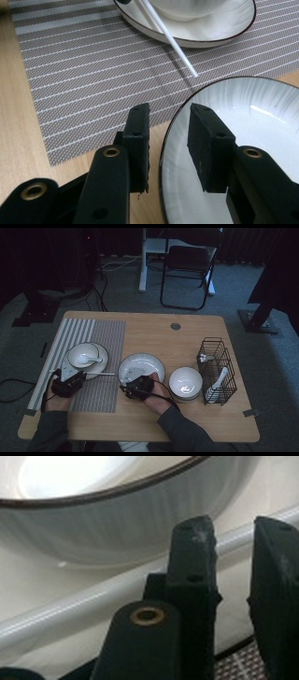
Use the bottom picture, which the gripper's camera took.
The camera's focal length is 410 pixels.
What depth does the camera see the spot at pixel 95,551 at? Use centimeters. 11.0 cm
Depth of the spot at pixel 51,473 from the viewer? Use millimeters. 156 mm
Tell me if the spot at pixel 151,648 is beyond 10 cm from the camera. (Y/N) N
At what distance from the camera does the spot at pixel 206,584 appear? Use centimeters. 7.3 cm
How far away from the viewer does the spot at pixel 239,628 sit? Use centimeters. 10.3 cm
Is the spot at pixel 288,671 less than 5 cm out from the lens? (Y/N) N
